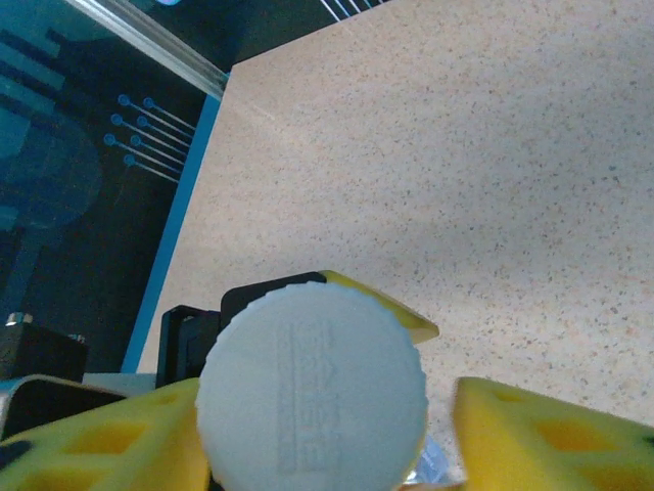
> Need depth of the spot at pixel column 571, row 141 from the camera. [centimetres]
31.7 cm.
> Are the camera and the spot at pixel column 518, row 386 more than 10 cm apart? Return a boolean.
True
> In the actual world, the spot at pixel column 372, row 283 is how far from the spot at pixel column 518, row 386, in centimetres?
15.9 cm.
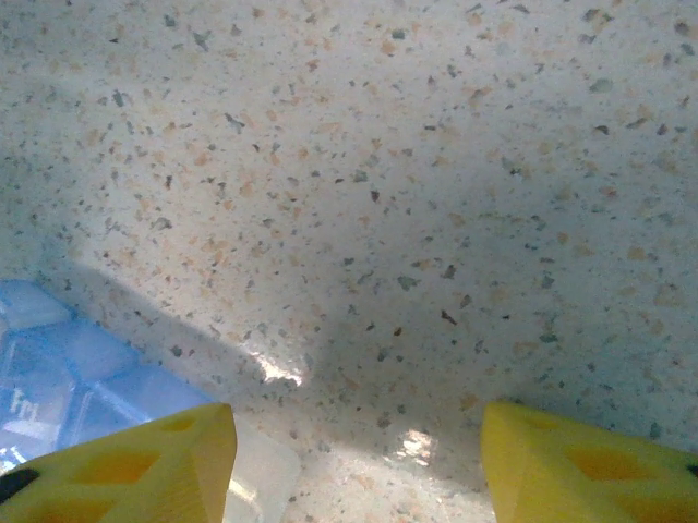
> Need depth of the spot at pixel column 349, row 497 from the camera. [centimetres]
10.8 cm.
> Are the camera and the spot at pixel column 601, row 447 more than 20 cm apart? Return a boolean.
False
> In the actual world, the spot at pixel column 94, row 448 is how far from the spot at pixel column 349, row 497, in centimetres?
6.4 cm.
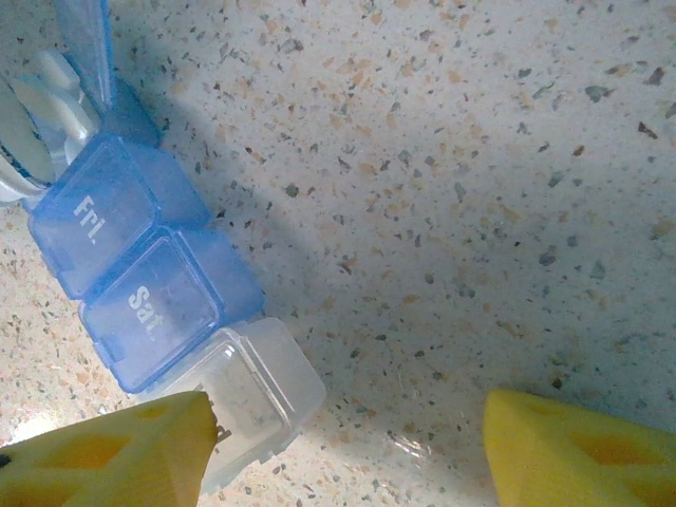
> Need depth of the spot at pixel column 358, row 109 from the camera. [centimetres]
10.0 cm.
> Are the camera and the spot at pixel column 8, row 155 more than 6 cm apart? Return a boolean.
True
> In the actual world, the spot at pixel column 8, row 155 is how far from the spot at pixel column 47, row 316, in centimetres?
7.5 cm.
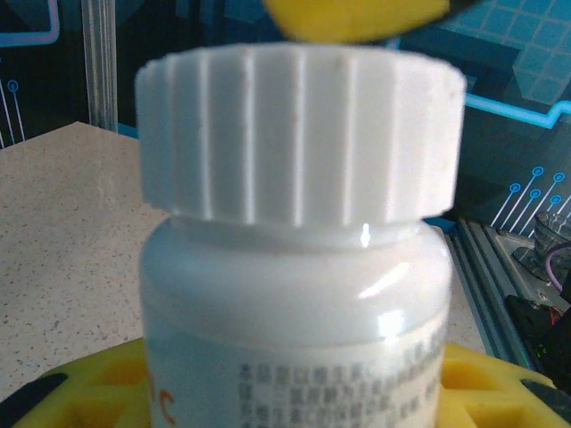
> Need depth of the spot at pixel column 283, row 180 from the camera. [centimetres]
4.6 cm.
> Are the camera and the spot at pixel column 37, row 49 more than 100 cm apart? Return a boolean.
False
> In the actual world, the spot at pixel column 89, row 294 is how far from the spot at pixel column 496, row 92, in centimetres?
63.0 cm.
